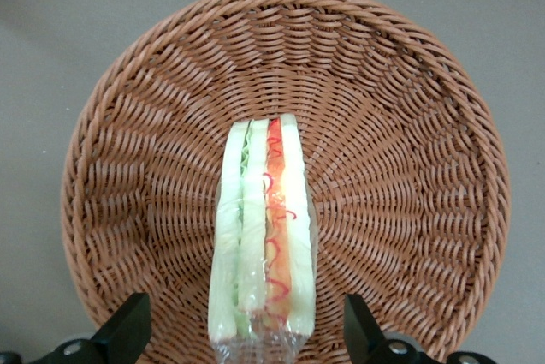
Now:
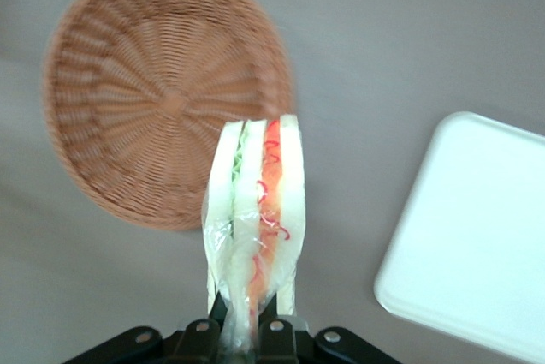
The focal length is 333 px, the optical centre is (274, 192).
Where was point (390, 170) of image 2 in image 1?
out of view
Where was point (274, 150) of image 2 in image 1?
moved
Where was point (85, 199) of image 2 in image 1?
[75, 297]
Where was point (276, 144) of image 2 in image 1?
moved
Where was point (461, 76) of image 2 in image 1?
out of view
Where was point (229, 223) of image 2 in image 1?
moved
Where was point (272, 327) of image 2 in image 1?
on the gripper
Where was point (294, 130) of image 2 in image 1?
moved
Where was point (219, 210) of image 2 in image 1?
moved
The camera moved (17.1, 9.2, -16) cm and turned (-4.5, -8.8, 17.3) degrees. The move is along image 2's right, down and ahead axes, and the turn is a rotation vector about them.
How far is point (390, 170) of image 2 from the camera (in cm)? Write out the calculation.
Match in image 1: out of view, so can't triangulate
Depth ≈ 41.4 cm
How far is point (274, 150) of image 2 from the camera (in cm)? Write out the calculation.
Match in image 1: it moved, so can't triangulate
Depth ≈ 17.7 cm
